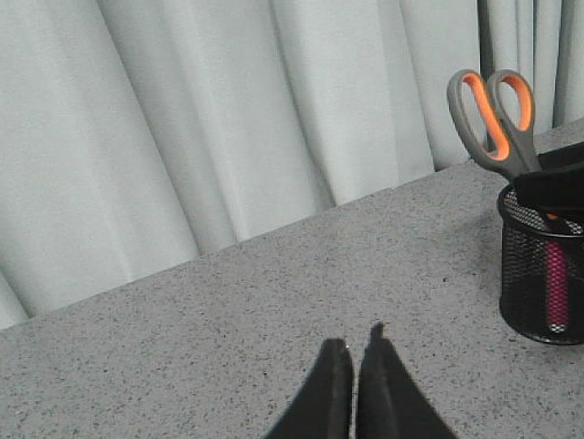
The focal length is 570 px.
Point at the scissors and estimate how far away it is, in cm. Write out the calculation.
Pixel: (513, 158)
Edge pixels: (488, 78), (498, 172)
Span in the image = sqrt((498 - 488)^2 + (172 - 78)^2) = 95 px
Actual span ≈ 6.7 cm
Distance = focal length * actual span / span in the image = 570 * 6.7 / 95 = 40.2 cm
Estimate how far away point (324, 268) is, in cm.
52.4
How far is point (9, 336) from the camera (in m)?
0.490
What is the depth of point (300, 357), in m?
0.431
